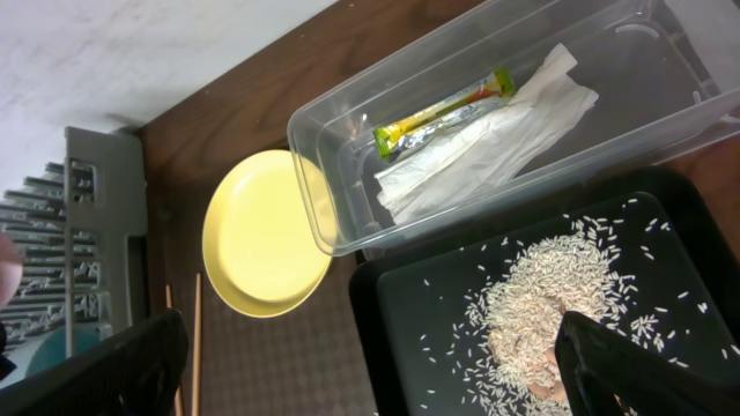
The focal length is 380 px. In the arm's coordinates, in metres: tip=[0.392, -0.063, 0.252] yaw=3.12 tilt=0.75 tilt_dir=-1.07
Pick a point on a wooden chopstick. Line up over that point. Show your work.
Wooden chopstick: at (199, 279)
Spot straight below the gripper: (495, 302)
Error right in the image ≈ -0.352 m
Error up in the image ≈ 0.021 m
Image right, in the arm's axes = (cos(yaw), sin(yaw)) = (cos(3.12), sin(3.12)) = (-1.000, 0.022)
Image up, in the arm's axes = (-sin(yaw), cos(yaw)) = (-0.022, -1.000)
Move = error right × image right + error up × image up = -0.352 × (-1.000, 0.022) + 0.021 × (-0.022, -1.000) = (0.352, -0.029) m
Goal = tip + move = (0.392, -0.063) + (0.352, -0.029) = (0.744, -0.092) m
Length of the move = √(0.352² + (-0.029)²) = 0.353 m
Lined up before the move (within 0.02 m)? 0.353 ≥ 0.02, so no
